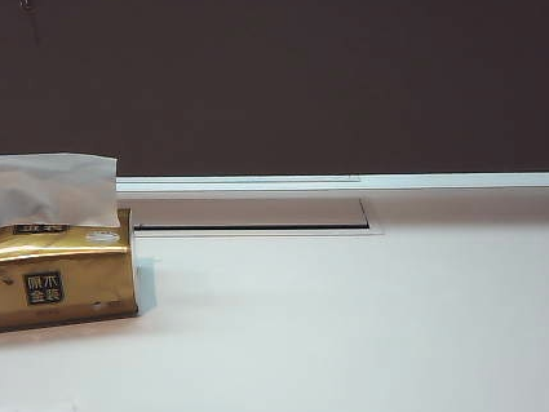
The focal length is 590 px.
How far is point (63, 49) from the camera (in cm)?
66.7
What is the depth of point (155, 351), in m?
0.427
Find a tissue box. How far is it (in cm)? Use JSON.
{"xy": [39, 288], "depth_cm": 44.4}
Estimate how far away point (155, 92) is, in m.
0.688
